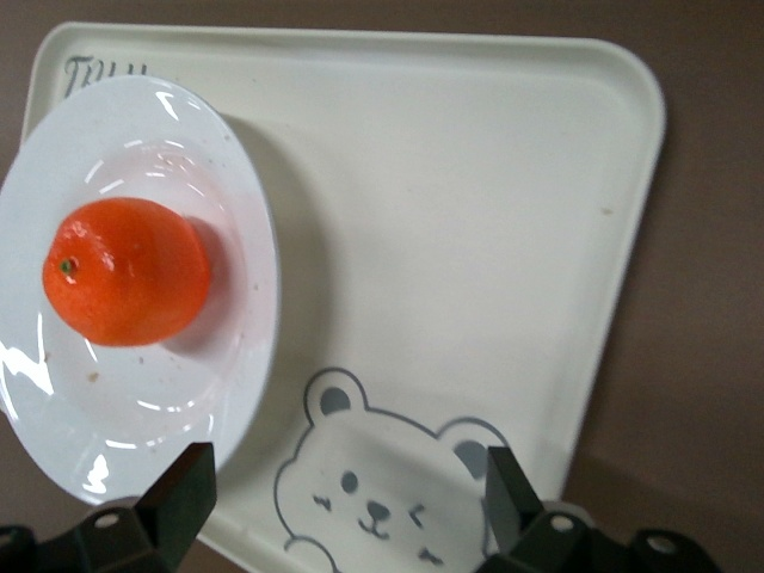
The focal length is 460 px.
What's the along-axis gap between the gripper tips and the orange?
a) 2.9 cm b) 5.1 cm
b) 5.1 cm
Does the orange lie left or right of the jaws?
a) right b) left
b) left
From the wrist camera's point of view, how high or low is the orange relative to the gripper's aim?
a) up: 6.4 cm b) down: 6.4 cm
a) up: 6.4 cm
